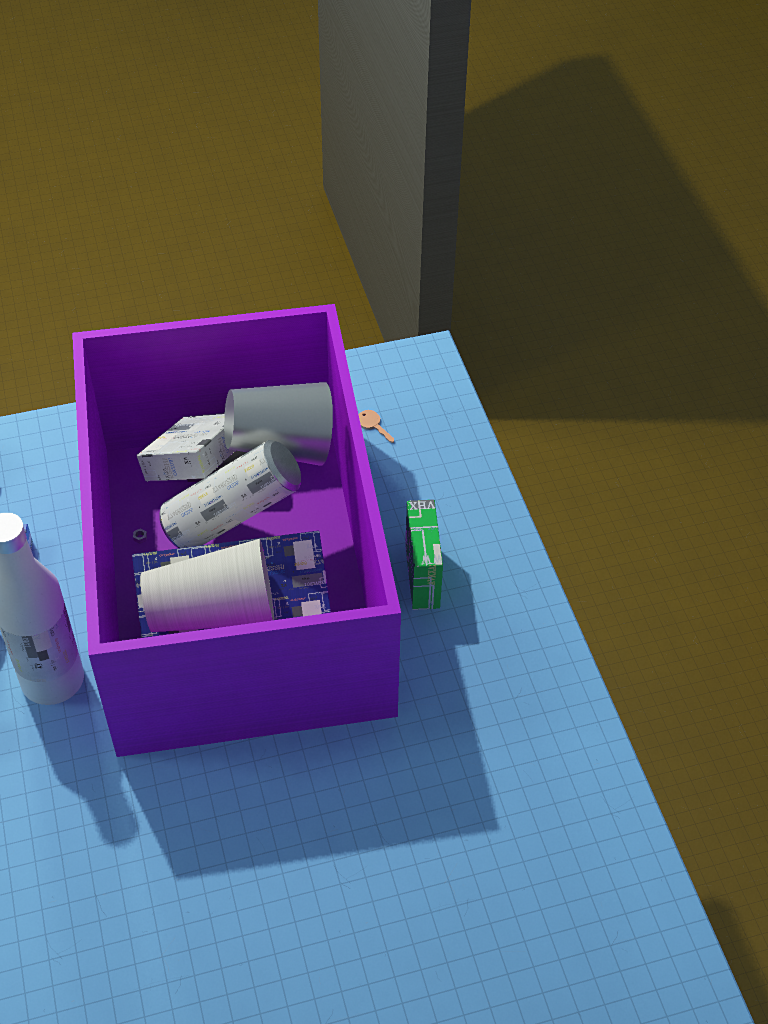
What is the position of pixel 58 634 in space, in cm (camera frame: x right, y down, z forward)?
(-28.9, 10.9, 127.6)

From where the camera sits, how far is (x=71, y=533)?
1471 millimetres

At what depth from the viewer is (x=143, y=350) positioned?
1433 millimetres

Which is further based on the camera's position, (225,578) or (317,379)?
(317,379)

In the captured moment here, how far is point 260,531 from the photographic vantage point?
147.1 centimetres

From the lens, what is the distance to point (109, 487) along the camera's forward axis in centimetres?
150.6

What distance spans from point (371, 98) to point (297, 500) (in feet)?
4.27

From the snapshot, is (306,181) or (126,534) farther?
(306,181)

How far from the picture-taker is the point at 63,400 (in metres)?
2.80

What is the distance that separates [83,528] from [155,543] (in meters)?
0.20

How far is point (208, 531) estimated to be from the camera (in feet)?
4.38

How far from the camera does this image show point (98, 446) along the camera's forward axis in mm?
1433

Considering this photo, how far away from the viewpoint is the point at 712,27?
3.62m

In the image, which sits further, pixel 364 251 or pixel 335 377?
pixel 364 251

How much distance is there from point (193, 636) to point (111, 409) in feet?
1.27

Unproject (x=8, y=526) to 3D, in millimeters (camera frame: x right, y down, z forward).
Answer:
(-309, 12, 1184)

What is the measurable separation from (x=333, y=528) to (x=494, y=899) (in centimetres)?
42.5
